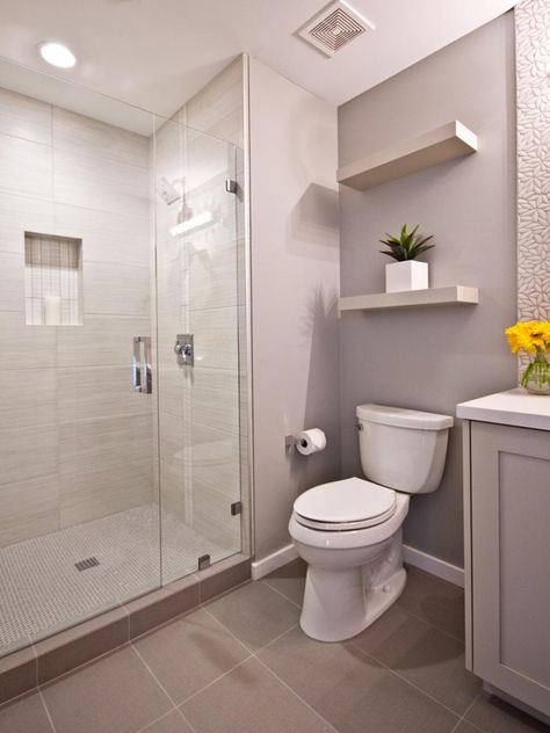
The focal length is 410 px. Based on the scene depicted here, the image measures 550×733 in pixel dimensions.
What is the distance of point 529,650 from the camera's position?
113 cm

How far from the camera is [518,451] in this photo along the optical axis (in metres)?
1.12

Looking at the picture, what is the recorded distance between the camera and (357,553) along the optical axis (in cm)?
149

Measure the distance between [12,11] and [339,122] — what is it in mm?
1531

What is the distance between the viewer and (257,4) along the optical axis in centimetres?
157

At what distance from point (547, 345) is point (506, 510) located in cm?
63

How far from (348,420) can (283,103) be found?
1.66 meters

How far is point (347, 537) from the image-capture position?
4.83 ft

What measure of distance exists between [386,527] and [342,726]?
0.61m

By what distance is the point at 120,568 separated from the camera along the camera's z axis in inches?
69.0

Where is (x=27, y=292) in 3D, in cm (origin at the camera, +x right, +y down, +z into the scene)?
(-107, -32, 179)

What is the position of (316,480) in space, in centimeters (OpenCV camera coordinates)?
(22, 61, 222)

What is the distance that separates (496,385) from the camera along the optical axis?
1.71 meters

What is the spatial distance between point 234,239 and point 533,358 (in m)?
1.36

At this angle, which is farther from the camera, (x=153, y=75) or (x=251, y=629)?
(x=153, y=75)

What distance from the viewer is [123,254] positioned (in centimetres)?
182

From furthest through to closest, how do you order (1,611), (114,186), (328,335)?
(328,335)
(114,186)
(1,611)

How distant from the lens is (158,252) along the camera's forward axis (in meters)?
1.85

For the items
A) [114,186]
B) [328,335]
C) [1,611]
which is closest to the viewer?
[1,611]

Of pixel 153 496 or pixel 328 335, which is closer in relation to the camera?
pixel 153 496

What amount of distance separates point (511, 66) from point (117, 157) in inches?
64.5

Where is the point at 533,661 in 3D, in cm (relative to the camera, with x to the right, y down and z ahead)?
(70, 80, 113)

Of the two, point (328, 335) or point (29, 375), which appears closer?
point (29, 375)
